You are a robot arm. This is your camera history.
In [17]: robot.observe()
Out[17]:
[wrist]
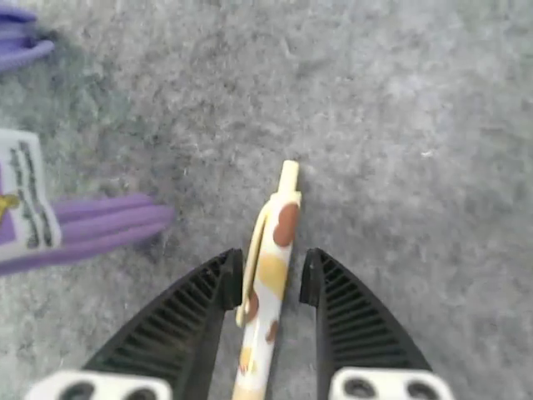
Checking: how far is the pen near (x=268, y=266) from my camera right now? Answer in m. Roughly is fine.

0.13

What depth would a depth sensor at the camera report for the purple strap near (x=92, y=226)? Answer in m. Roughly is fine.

0.12

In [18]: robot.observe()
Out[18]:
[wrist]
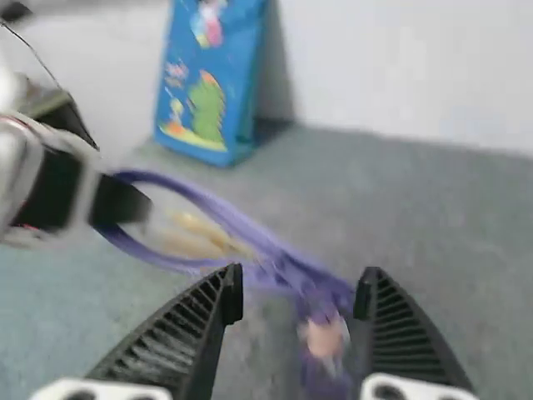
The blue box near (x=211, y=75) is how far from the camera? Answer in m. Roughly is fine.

0.55

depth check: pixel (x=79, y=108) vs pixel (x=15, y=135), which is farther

pixel (x=79, y=108)

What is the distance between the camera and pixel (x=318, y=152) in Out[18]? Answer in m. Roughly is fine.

0.53

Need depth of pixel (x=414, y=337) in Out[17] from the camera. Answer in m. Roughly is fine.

0.13

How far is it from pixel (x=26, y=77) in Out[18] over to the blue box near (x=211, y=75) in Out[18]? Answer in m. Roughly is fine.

0.96

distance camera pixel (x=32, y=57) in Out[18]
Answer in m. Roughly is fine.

1.11

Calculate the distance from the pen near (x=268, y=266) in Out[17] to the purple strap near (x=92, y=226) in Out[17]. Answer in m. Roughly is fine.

0.06

